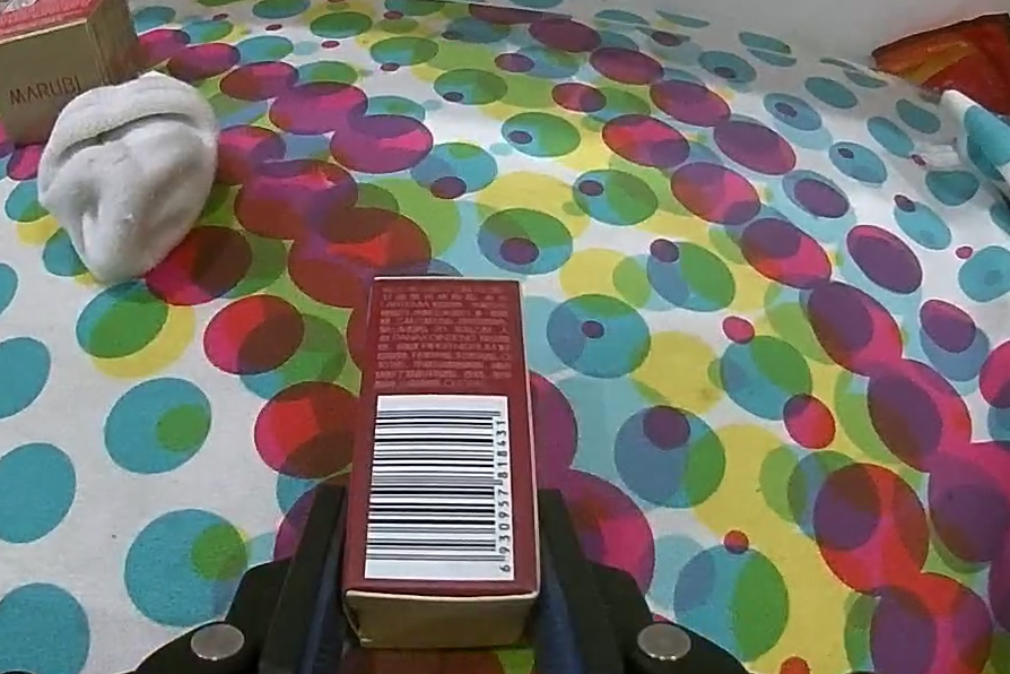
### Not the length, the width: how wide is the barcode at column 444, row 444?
Roughly 2.1 centimeters

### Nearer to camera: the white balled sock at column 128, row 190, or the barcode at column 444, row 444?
The barcode

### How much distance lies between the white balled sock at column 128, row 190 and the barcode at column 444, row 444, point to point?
Roughly 9.5 centimeters

